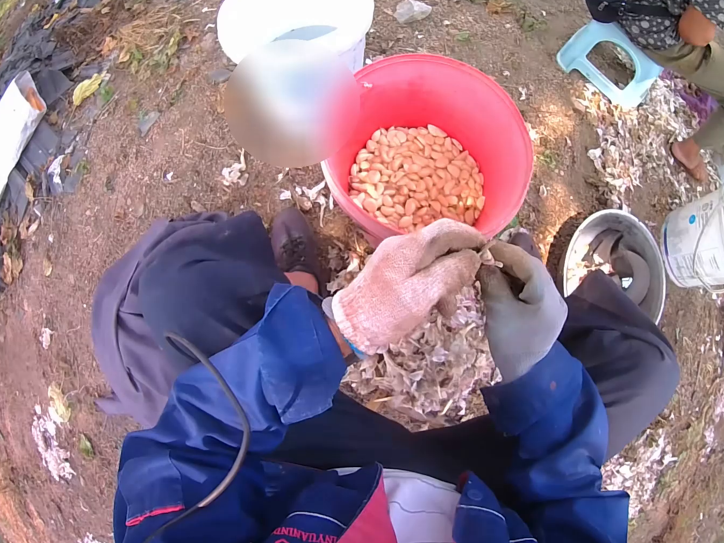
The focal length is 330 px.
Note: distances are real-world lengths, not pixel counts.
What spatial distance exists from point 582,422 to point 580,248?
1.945 ft

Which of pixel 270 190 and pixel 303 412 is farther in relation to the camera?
pixel 270 190

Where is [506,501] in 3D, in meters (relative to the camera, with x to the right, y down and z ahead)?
(0.163, 0.272, 0.290)

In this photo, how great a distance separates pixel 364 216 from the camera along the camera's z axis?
426 millimetres

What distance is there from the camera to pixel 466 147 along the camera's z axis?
0.616 meters

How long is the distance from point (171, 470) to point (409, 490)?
0.237m

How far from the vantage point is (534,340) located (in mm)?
270

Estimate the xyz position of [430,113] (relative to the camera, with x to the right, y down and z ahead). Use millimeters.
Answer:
(128, -300, 570)

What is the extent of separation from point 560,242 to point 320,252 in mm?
610

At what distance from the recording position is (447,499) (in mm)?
301

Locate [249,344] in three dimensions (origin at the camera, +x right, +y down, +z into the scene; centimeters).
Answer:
(-10.6, 6.9, 29.4)

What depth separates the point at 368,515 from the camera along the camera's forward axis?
0.666 feet

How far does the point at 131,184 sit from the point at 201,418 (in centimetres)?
83.0

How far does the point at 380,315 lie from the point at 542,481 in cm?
26.5

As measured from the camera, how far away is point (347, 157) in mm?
648

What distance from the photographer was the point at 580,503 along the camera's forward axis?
232 mm

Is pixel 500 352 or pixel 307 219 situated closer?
pixel 500 352

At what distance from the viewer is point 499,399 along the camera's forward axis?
314 millimetres

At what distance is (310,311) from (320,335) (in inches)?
1.07

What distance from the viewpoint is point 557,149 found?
0.748 m
